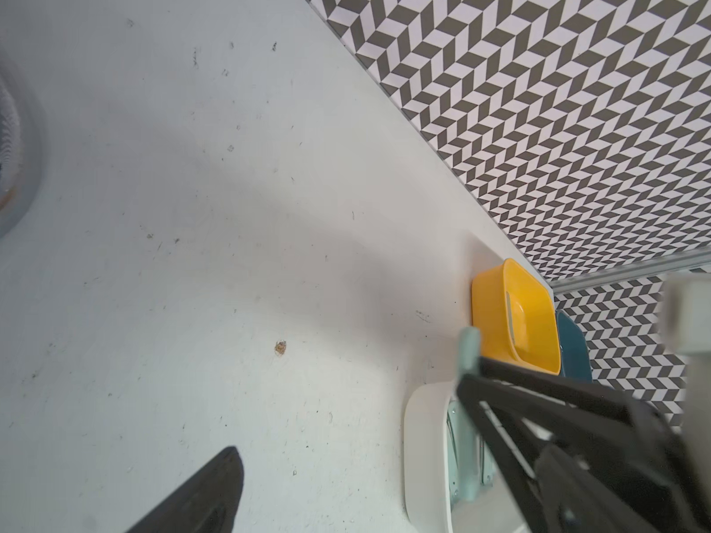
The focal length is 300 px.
**Question:** is the spot at x=139, y=370 further away than 30cm from cam
**Answer:** No

**Question:** Which is further off, the spot at x=450, y=325 or the spot at x=632, y=414?
**Answer:** The spot at x=450, y=325

**Question:** The spot at x=371, y=323 is how far from the camera? A rough figure will do.
**Answer:** 35cm

**Question:** I'd like the distance from the camera to the spot at x=111, y=454. A rough figure will do.
**Answer:** 18cm

**Question:** Please report the distance between the lens and the spot at x=153, y=296. A rough figure will do.
**Answer:** 21cm

**Question:** how far away is the spot at x=169, y=480 from the camera in this shot
A rough figure will do.
**Answer:** 19cm

